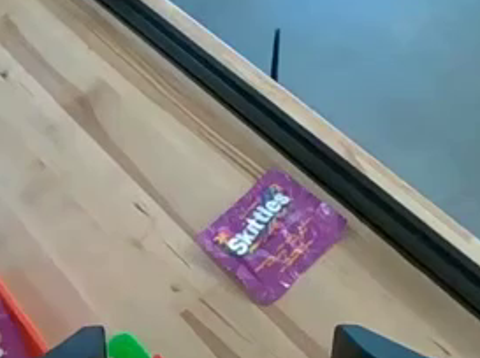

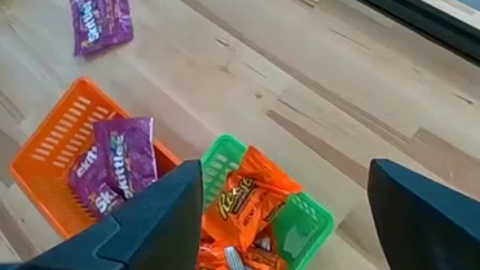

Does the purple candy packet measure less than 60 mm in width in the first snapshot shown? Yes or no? no
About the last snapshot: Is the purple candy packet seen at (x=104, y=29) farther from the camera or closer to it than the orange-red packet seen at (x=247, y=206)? farther
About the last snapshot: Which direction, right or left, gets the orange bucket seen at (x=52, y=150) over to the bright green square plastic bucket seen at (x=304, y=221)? right
